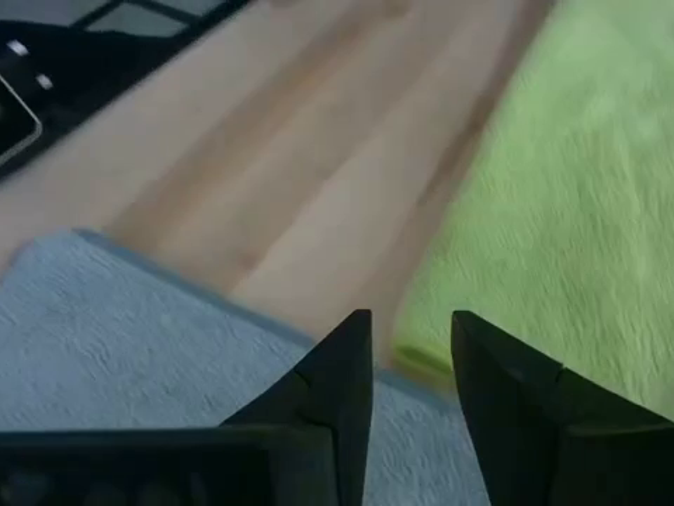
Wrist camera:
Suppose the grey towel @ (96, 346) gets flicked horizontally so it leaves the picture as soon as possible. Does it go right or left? Left
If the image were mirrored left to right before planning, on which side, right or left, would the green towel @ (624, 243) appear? Left
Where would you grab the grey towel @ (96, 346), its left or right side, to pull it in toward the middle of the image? Right
